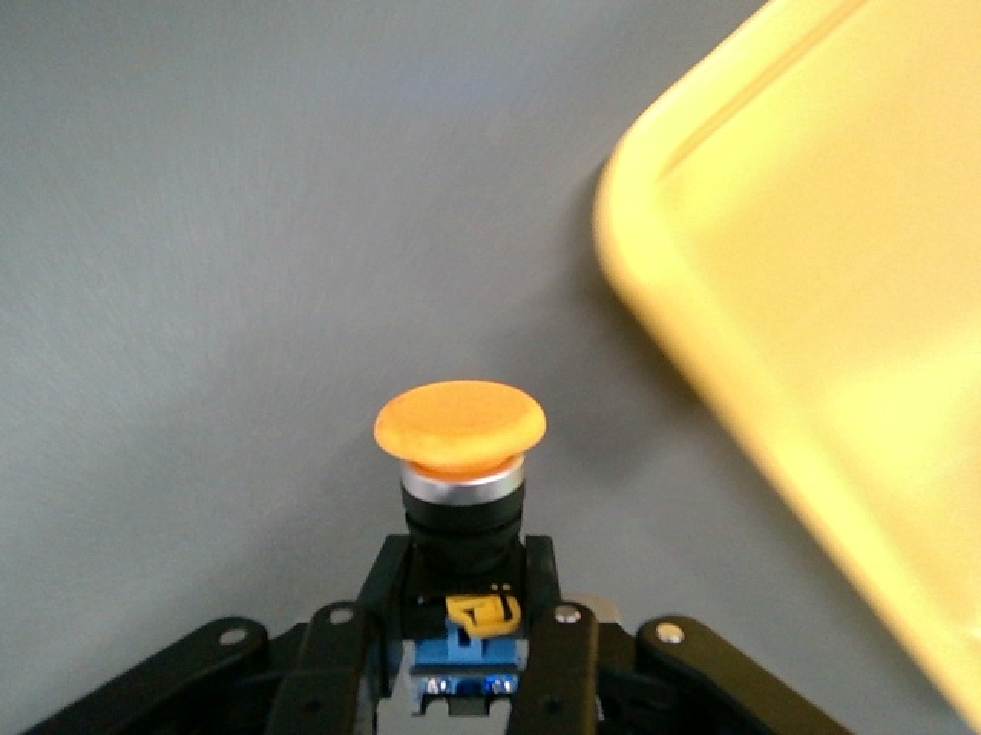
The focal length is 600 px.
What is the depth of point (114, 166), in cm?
18.8
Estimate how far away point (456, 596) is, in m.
0.135
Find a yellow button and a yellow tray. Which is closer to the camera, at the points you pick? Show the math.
Yellow button: at (457, 429), depth: about 13.0 cm
Yellow tray: at (788, 207), depth: about 20.7 cm
Depths: 13.0 < 20.7
Closer to the camera: yellow button
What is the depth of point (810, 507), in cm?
21.6
